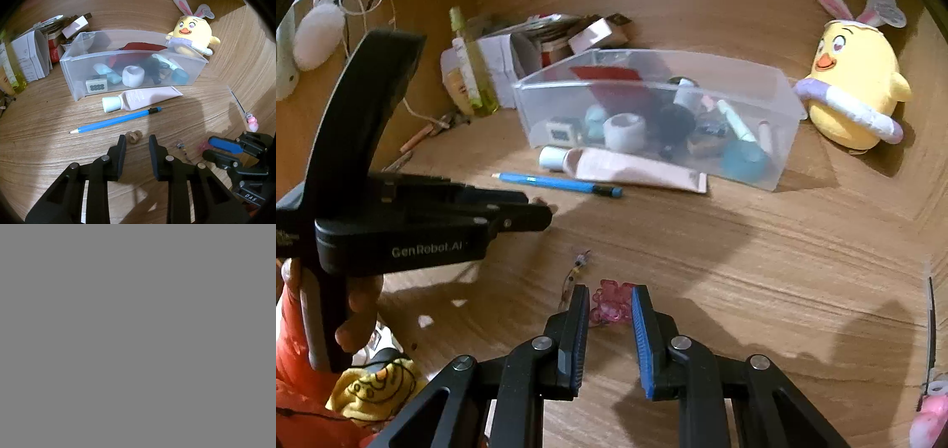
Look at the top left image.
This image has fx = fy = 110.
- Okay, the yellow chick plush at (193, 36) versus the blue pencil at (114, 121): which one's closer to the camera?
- The blue pencil
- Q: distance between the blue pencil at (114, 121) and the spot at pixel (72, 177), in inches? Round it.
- 4 inches
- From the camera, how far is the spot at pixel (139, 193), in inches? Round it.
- 4 inches
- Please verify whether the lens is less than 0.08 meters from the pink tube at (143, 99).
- Nope
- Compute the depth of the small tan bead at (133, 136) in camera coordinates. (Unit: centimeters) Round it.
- 13 centimeters
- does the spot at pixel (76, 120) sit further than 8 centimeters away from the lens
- Yep
